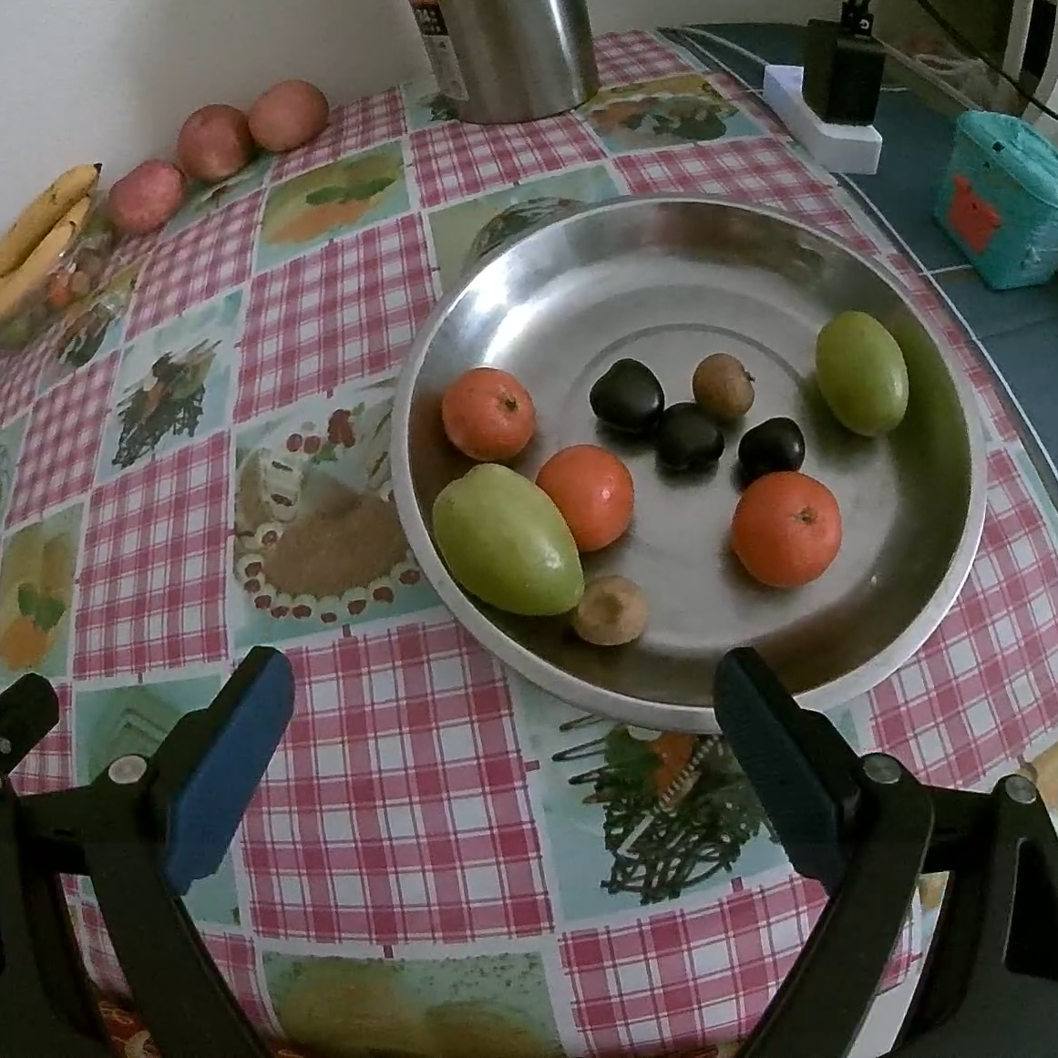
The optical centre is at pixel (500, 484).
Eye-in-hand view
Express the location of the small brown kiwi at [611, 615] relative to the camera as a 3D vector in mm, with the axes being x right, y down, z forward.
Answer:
(35, 37, 173)
